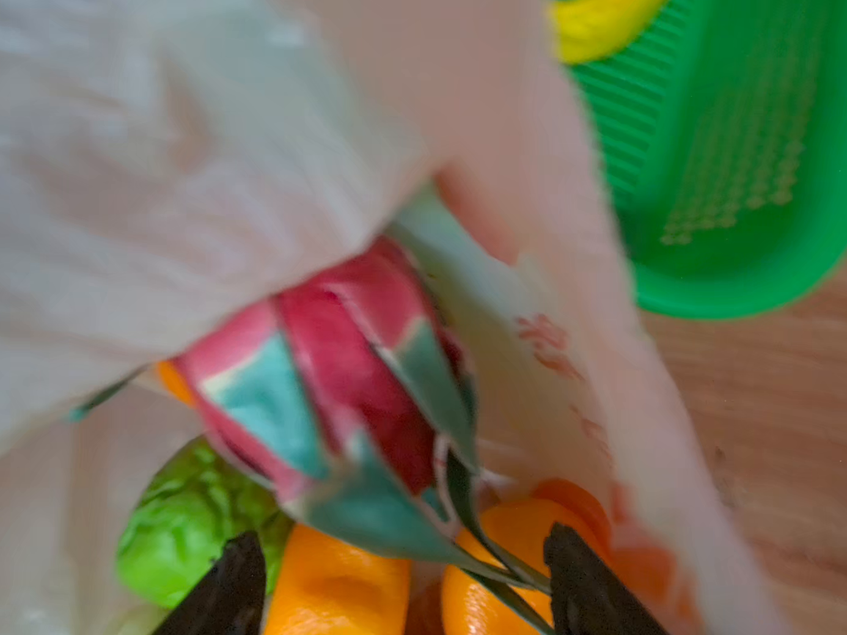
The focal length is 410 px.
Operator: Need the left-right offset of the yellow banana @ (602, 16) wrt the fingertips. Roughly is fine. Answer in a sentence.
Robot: Seen from the wrist camera, the yellow banana @ (602, 16) is offset from the fingertips by 12 centimetres right.
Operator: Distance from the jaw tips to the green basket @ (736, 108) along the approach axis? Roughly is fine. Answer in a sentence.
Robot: Looking down the gripper's axis, the fingertips are behind the green basket @ (736, 108) by 17 centimetres.
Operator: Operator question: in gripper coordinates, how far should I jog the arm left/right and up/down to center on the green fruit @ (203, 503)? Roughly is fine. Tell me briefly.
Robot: Move 8 centimetres left and 5 centimetres down.
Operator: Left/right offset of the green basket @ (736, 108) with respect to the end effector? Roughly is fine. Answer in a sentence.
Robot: To line the gripper up with the green basket @ (736, 108), it needs to move 17 centimetres right.
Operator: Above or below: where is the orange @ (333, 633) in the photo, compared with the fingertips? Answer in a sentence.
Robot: The orange @ (333, 633) appears below the fingertips in the photo.
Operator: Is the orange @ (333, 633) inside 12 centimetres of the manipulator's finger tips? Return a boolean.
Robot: True
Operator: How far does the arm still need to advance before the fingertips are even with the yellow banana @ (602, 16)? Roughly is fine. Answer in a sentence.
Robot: Depth-wise, along the approach, the yellow banana @ (602, 16) lies in front of the fingers by 23 centimetres.
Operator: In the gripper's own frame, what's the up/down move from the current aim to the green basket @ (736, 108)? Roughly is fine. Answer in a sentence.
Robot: The up/down move of the end effector in its own frame that lines it up with the green basket @ (736, 108) is 8 centimetres up.
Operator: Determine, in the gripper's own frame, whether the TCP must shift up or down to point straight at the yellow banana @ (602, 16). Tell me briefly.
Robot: It's up.
